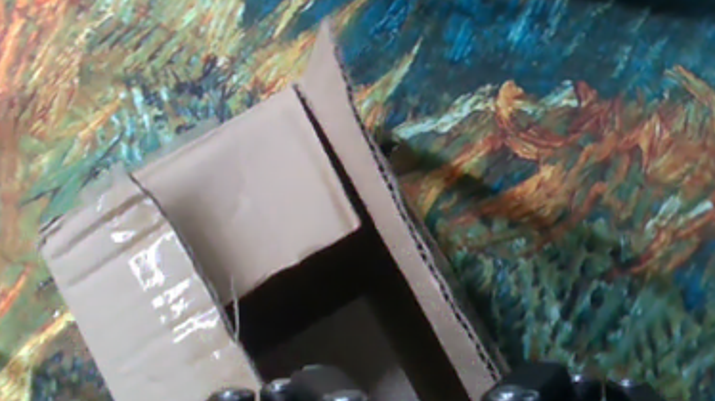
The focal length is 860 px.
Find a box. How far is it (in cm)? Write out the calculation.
Position in the image: (243, 262)
Edges: (101, 371), (405, 211)
Apparent size = √((405 - 101)² + (371 - 211)²) = 344 px
Actual size ≈ 12.3 cm
Depth = focal length × actual size / apparent size = 860 × 12.3 / 344 = 30.8 cm
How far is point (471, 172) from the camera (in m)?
0.44
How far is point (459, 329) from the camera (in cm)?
27.4
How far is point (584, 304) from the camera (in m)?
0.43
